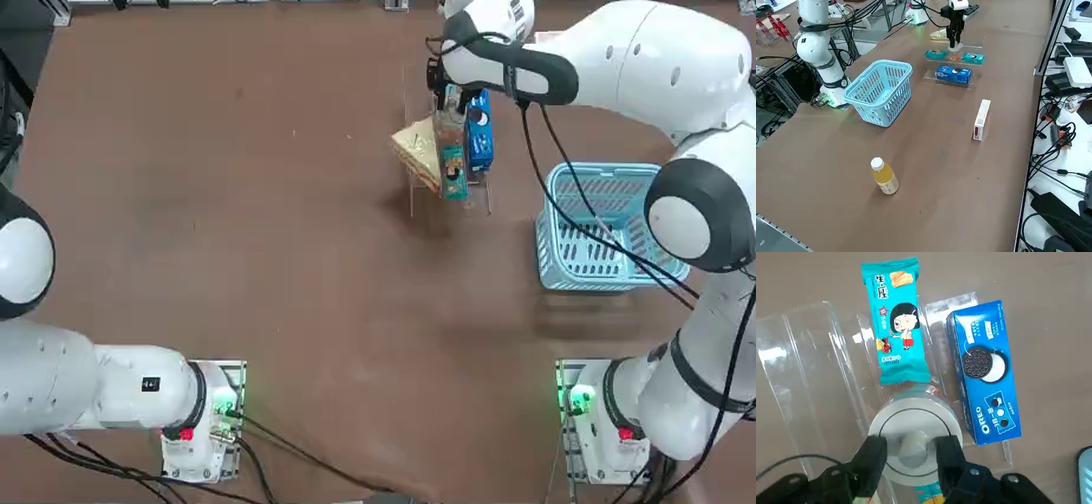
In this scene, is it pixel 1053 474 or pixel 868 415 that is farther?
pixel 1053 474

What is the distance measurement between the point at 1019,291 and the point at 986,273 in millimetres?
60

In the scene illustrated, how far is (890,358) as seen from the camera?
203 millimetres

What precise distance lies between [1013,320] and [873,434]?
0.281m

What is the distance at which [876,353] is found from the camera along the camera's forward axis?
0.323 meters

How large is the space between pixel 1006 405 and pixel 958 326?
0.378 ft

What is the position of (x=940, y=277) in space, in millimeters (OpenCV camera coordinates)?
(24, -157, 309)

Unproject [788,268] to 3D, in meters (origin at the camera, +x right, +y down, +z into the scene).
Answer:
(-0.203, -0.166, 0.299)

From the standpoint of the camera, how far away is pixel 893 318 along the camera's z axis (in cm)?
19.7

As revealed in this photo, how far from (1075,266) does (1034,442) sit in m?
0.295

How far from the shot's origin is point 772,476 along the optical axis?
34.9 centimetres

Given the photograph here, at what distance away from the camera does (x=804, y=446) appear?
13.48 inches

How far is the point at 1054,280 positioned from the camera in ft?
1.040

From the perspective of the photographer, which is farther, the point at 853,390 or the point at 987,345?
the point at 853,390

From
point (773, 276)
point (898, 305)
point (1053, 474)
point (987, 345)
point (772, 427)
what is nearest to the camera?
point (898, 305)

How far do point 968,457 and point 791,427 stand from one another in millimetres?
307

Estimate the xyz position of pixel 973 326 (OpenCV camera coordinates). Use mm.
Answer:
(57, -64, 241)

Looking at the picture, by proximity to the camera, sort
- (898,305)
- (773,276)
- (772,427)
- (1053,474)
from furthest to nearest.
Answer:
(1053,474) → (772,427) → (773,276) → (898,305)

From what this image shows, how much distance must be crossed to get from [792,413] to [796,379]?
0.058 metres

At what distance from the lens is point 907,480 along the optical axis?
170 millimetres

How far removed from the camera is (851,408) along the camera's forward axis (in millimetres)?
335

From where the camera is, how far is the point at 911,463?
154 mm
